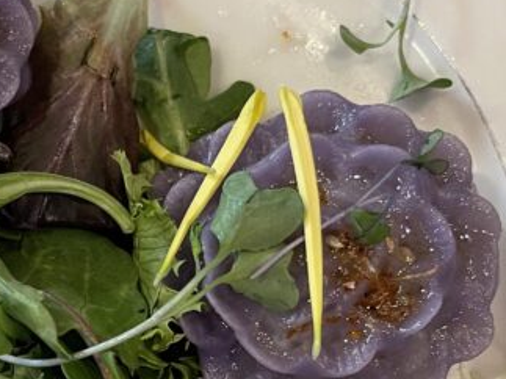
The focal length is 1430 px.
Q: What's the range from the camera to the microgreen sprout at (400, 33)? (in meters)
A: Around 0.283m.
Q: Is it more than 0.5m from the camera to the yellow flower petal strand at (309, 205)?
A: No.
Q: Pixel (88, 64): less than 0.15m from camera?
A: No.
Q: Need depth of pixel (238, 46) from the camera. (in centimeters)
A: Approximately 29.8cm.
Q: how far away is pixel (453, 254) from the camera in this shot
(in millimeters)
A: Maybe 262mm.
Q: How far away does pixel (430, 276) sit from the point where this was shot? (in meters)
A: Estimated at 0.262m.
